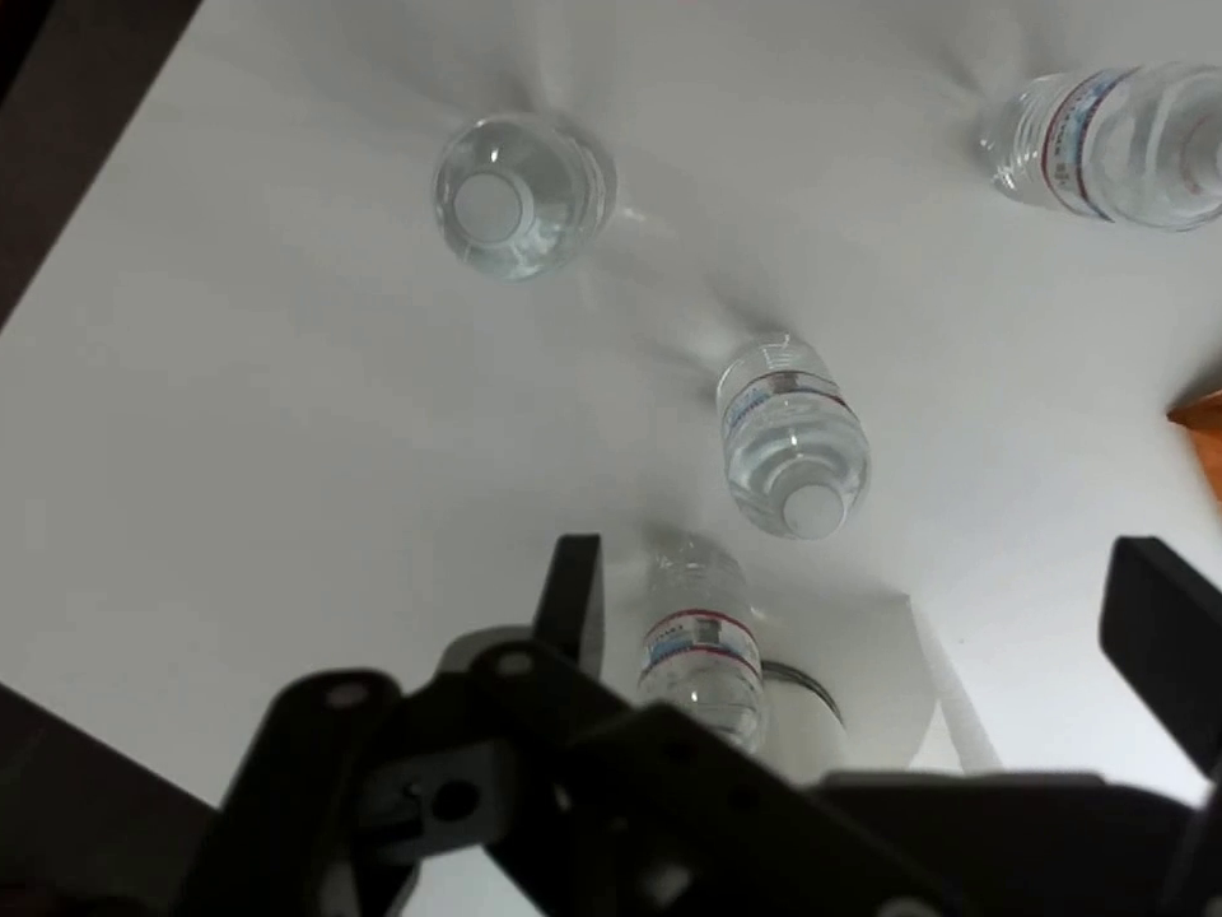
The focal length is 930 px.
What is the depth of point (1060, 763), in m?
0.63
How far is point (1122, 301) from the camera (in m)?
0.53
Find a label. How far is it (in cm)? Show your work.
Position in the image: (1069, 122)
Edge pixels: (1071, 210), (1095, 74)
Size in pixels = sqrt((1095 - 1071)^2 + (210 - 74)^2) = 138 px
Physical size ≈ 5.4 cm
Depth = focal length * physical size / size in pixels = 930 * 5.4 / 138 = 36.4 cm
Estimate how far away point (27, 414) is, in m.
0.55
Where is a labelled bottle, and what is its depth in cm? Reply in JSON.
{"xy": [527, 173], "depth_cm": 32.8}
